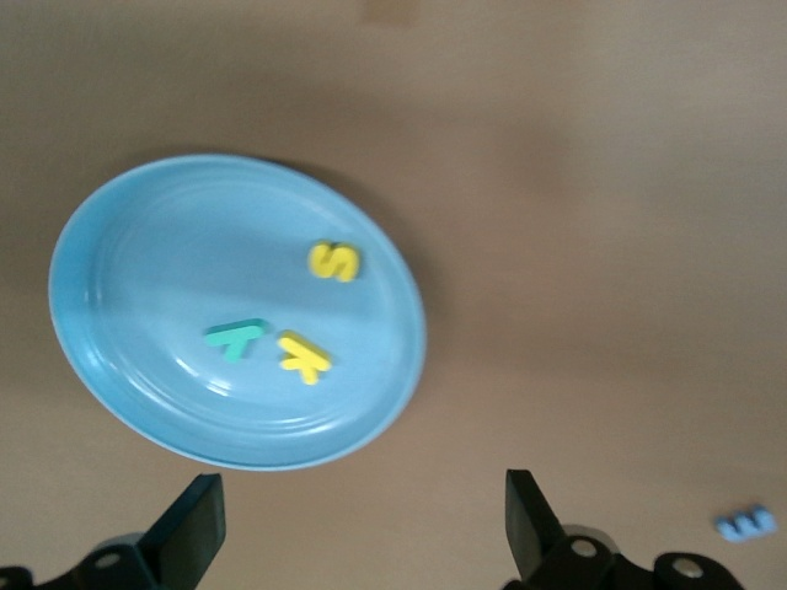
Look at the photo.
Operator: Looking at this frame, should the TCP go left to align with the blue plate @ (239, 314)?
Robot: Yep
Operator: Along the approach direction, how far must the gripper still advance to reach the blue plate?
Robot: Around 11.4 centimetres
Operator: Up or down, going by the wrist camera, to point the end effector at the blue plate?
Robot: Up
